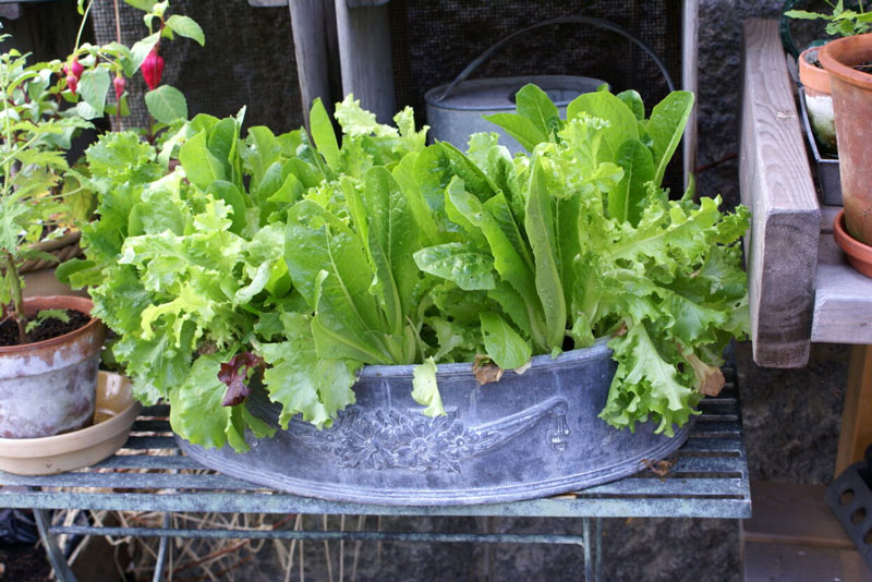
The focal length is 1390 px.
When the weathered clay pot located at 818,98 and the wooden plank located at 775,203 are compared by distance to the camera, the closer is the wooden plank.
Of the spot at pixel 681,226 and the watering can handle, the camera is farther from the watering can handle.
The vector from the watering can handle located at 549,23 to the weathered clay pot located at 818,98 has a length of 47 cm.
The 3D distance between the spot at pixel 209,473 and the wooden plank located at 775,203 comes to 61 cm.
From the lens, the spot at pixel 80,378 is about 138 cm away.
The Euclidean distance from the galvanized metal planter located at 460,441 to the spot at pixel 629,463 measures 16 cm.
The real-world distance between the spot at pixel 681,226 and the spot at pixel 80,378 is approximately 61 cm.
